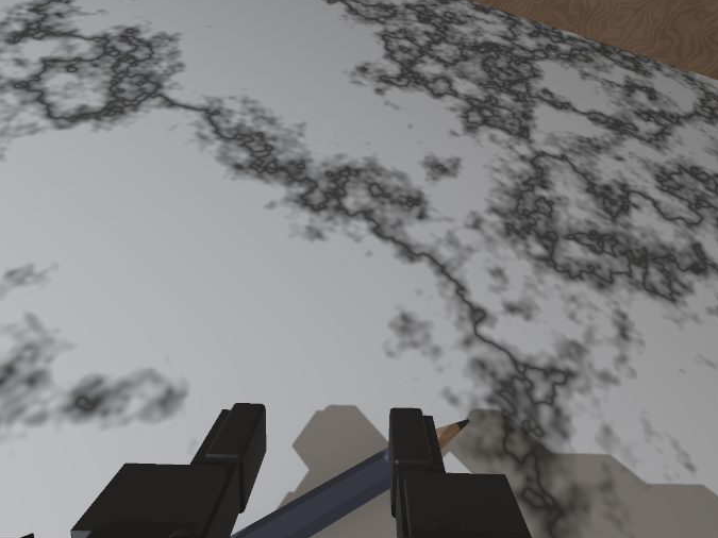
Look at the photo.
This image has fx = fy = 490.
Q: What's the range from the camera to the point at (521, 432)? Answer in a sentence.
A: The point at (521, 432) appears at a camera distance of 0.169 m.
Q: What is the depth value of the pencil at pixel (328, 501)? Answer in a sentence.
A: From the lens, the pencil at pixel (328, 501) is about 0.137 m away.
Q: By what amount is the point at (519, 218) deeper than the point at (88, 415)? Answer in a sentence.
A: Relative to the point at (88, 415), the point at (519, 218) is further back by 0.086 m.
